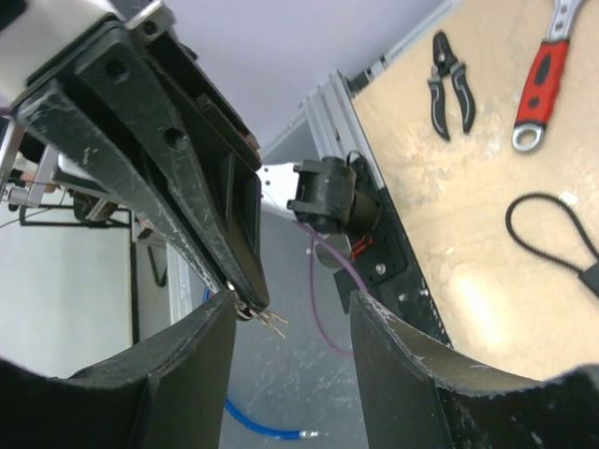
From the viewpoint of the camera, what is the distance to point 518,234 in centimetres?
45.2

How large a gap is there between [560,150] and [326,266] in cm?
33.9

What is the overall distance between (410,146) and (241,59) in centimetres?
31.6

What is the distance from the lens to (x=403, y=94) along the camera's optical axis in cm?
61.9

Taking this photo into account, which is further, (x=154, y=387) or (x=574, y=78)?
(x=574, y=78)

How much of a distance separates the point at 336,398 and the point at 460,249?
10.29 inches

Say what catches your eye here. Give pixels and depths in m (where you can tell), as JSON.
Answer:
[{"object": "red wrench", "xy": [543, 69], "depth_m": 0.465}, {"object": "keys", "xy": [269, 320]}]

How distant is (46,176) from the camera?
1.013m

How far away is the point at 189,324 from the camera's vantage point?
0.102m

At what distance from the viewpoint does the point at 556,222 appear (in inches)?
16.88

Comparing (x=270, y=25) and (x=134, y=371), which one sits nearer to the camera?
(x=134, y=371)

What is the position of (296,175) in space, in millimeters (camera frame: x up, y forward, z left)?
(60, 500, 4)

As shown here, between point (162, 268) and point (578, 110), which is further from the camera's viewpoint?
point (162, 268)

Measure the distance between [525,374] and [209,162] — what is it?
0.394 m

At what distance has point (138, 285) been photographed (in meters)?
2.907

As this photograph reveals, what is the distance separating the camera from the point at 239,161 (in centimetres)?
21.0

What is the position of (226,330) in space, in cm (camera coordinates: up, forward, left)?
(-3.2, 12.1, 2.2)

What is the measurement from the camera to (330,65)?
0.720 meters
